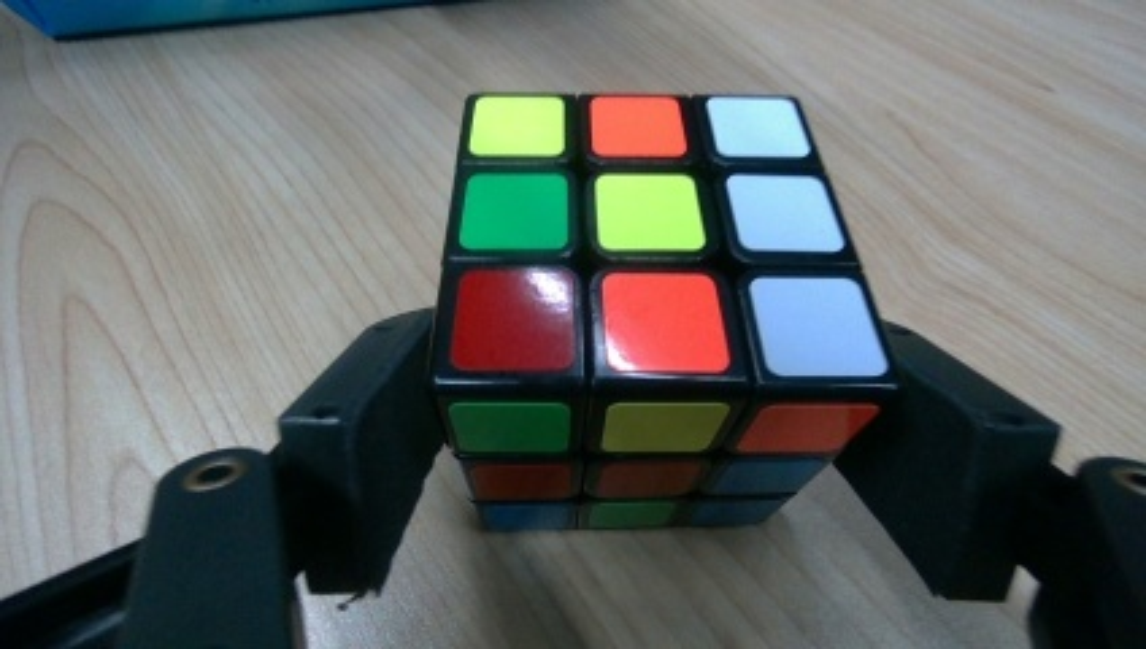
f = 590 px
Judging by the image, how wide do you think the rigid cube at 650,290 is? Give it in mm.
47 millimetres.

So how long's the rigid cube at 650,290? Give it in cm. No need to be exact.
7 centimetres.

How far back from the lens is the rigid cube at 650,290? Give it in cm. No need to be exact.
6 centimetres.

